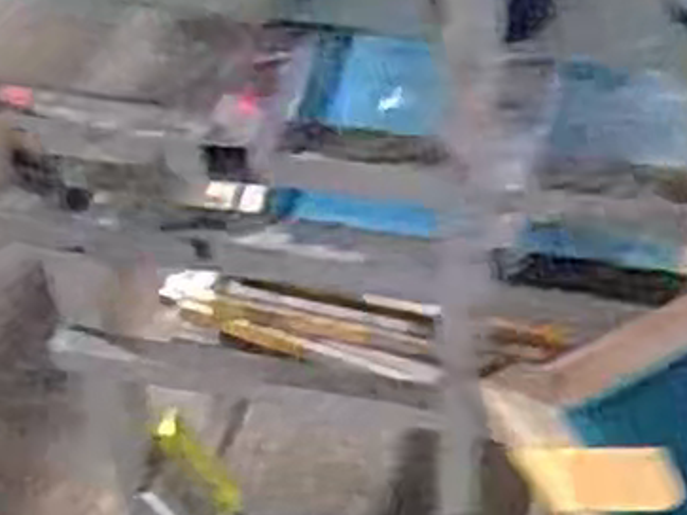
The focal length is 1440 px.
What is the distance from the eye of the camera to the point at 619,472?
94.5 cm

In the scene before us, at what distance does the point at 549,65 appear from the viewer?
103.7cm

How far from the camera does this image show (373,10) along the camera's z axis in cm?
105.7

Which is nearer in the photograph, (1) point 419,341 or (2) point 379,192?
(2) point 379,192

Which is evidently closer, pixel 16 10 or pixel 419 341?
pixel 16 10

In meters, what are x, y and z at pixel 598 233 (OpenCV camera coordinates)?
(0.187, -0.017, 1.041)

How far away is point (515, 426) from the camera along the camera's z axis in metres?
0.971

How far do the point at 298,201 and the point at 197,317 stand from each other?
0.505 meters

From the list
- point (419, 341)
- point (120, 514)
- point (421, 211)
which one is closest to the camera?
point (421, 211)

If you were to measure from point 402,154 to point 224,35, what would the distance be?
16.8 cm

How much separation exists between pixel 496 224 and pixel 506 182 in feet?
0.107

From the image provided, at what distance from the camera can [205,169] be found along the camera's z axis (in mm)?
1134

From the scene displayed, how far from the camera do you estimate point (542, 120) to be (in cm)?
104.2

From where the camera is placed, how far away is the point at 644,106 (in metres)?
1.034

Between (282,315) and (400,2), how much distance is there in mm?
560

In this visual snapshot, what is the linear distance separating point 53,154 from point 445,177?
1.080 feet

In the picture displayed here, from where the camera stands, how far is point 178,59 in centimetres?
112.2

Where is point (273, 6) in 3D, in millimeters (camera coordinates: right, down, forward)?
(-53, -189, 1084)

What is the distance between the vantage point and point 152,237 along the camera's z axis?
1166 mm

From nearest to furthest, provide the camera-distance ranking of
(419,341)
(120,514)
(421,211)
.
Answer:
1. (421,211)
2. (419,341)
3. (120,514)

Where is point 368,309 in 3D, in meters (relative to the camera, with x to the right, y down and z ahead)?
(0.026, 0.054, 1.495)

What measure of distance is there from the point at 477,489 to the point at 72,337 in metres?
0.441
